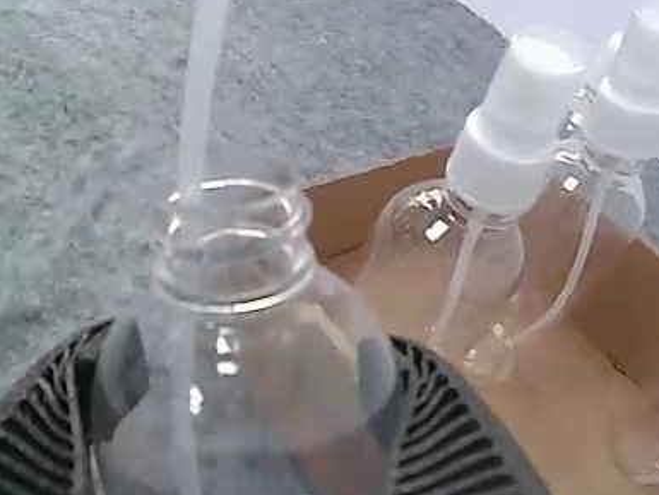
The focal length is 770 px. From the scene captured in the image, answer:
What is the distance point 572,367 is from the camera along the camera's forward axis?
1.206 feet

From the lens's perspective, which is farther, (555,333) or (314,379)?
(555,333)

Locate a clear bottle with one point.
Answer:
(238, 365)

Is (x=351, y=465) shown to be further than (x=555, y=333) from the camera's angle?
No

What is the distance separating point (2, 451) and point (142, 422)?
0.02 m

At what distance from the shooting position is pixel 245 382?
4.22 inches

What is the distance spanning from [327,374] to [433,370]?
1.5cm

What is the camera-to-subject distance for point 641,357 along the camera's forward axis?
0.36 meters

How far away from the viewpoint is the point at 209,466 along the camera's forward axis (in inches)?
4.20

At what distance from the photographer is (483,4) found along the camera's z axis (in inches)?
23.72

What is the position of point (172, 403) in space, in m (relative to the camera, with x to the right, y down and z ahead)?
(-0.021, 0.021, 0.106)

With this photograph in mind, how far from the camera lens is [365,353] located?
0.367ft

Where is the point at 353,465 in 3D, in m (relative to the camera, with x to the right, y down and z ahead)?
(0.003, 0.029, 0.108)

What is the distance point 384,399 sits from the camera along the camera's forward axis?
109 millimetres

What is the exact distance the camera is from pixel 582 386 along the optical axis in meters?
0.36

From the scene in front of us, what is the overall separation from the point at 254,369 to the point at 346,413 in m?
0.01
